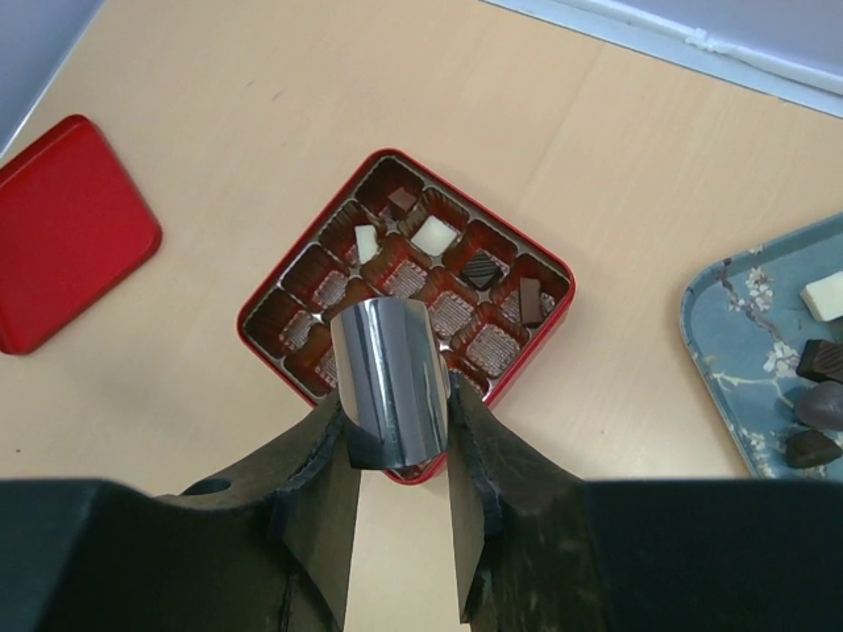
(1) Hit the chocolate at x=809, y=448 sideways toward the farthest side edge of the frame. Which way is that, right or left?
Solution: Left.
(2) If the image centre were the origin and the x-axis pointed left, would the chocolate at x=809, y=448's x value be positive or negative?
Solution: Negative.
